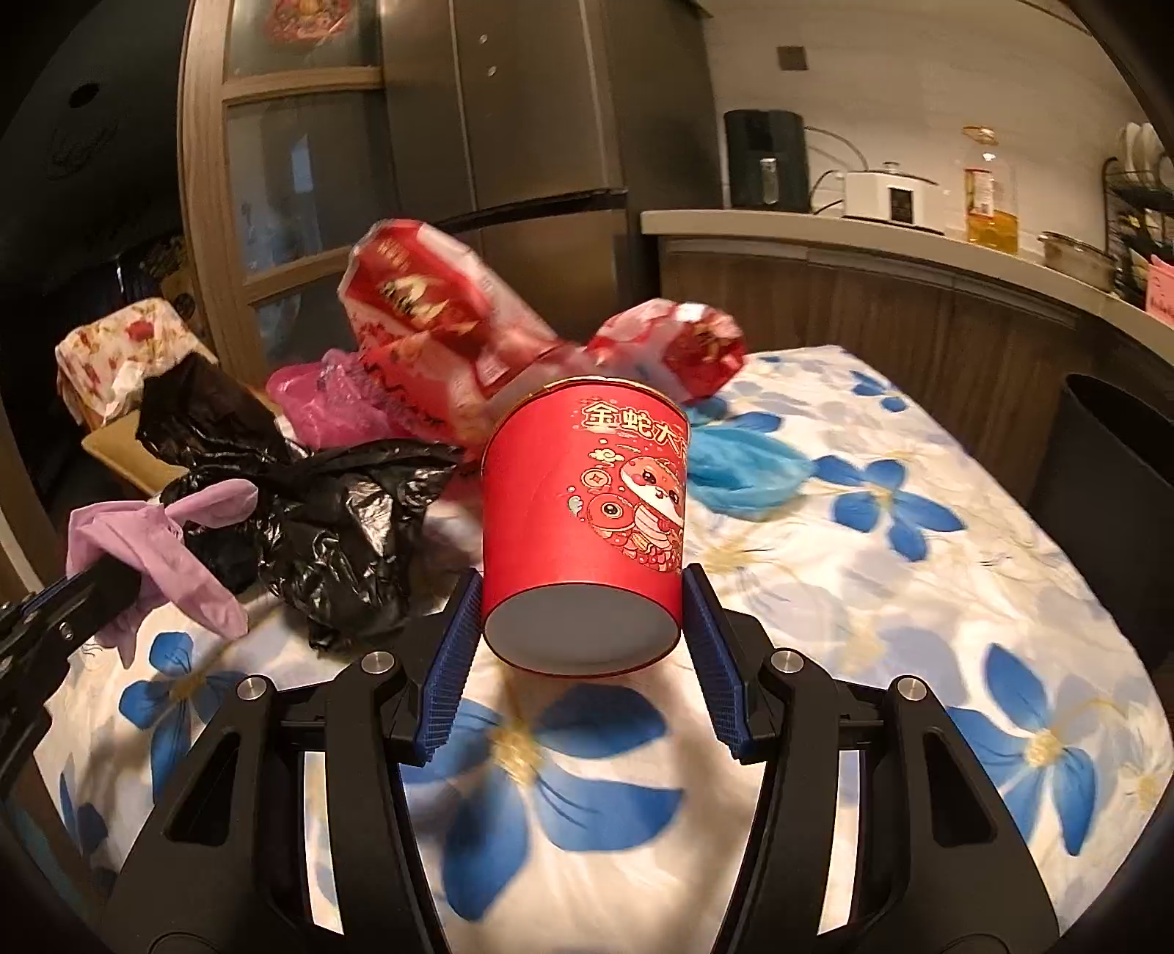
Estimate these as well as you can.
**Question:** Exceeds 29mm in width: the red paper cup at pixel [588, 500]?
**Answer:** yes

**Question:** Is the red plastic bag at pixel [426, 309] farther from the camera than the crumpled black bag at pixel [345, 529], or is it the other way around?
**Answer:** the red plastic bag

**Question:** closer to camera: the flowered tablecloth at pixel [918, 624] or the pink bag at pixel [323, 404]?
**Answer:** the flowered tablecloth

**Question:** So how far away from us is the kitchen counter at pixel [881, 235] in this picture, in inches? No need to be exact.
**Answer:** 22in

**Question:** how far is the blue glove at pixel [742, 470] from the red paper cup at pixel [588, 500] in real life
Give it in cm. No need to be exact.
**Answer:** 13cm

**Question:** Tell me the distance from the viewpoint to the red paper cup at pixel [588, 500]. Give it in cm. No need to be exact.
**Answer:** 11cm

